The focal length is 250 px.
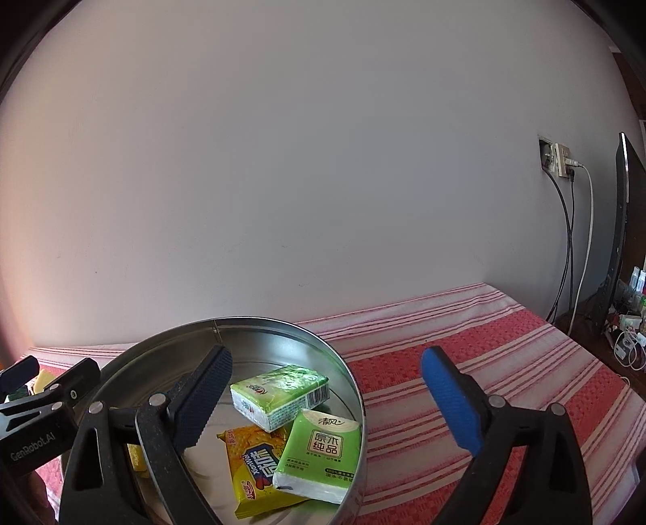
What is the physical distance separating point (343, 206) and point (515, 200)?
0.358m

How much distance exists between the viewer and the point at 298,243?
330 mm

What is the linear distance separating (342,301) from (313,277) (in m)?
0.060

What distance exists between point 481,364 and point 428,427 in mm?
106

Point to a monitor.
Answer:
[622, 226]

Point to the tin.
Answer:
(283, 323)

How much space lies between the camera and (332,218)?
1.069 feet

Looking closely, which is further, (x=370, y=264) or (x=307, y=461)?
(x=370, y=264)

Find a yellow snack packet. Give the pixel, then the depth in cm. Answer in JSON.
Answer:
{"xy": [254, 465], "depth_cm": 12.7}

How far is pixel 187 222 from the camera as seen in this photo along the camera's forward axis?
0.294 meters

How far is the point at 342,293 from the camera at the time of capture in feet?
1.209

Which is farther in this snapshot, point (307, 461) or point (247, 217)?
point (247, 217)

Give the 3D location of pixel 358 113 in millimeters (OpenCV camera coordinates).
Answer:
(45, -217, 279)

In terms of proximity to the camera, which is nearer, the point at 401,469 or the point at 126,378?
the point at 401,469

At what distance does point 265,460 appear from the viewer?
131 millimetres

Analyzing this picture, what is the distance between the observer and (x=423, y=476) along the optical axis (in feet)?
0.444

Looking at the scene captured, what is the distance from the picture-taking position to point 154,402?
6.0 centimetres

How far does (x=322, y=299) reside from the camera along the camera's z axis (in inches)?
14.45

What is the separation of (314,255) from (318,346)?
0.503 ft

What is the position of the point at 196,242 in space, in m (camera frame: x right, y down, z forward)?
(-0.175, -0.047, 0.306)
